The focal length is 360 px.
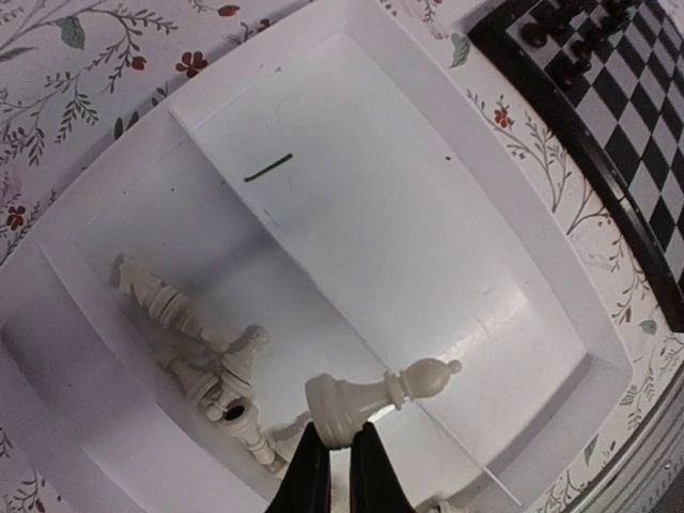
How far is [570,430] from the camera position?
168mm

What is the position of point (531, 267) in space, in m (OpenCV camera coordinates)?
(0.109, 0.009, 0.187)

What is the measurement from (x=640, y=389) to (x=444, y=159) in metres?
0.241

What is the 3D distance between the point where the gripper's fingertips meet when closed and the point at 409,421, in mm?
93

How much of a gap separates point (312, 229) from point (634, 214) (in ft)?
0.686

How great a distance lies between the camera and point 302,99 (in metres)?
0.170

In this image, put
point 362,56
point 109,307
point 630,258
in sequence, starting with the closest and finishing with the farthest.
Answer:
1. point 109,307
2. point 362,56
3. point 630,258

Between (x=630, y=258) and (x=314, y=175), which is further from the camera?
(x=630, y=258)

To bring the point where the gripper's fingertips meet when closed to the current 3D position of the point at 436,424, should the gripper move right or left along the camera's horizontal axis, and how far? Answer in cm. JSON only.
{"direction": "right", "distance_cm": 5.1}

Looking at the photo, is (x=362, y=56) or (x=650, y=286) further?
(x=650, y=286)

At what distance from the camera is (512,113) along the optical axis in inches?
7.47

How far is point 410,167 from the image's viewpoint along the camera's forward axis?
0.177 m

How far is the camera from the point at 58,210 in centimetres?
13.1

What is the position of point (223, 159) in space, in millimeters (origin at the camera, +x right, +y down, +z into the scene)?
(-54, -43, 163)

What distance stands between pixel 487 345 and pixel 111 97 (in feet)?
0.787

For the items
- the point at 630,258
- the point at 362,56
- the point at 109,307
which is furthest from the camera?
the point at 630,258

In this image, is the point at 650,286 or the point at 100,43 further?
the point at 650,286

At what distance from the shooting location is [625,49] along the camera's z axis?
19.5 centimetres

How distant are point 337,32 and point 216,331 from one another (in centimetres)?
16.5

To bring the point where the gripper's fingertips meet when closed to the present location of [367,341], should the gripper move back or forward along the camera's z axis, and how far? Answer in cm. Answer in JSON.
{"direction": "forward", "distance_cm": 7.6}

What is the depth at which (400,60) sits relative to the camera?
6.31 inches

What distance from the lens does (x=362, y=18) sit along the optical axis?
0.510ft

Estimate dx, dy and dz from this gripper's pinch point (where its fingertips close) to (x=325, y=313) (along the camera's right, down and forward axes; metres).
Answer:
(-0.007, -0.023, 0.073)

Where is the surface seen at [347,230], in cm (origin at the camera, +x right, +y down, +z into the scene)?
(0.4, -1.0, 17.0)

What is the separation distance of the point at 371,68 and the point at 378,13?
36 millimetres

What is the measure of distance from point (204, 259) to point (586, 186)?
230 millimetres

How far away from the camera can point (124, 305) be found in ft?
0.485
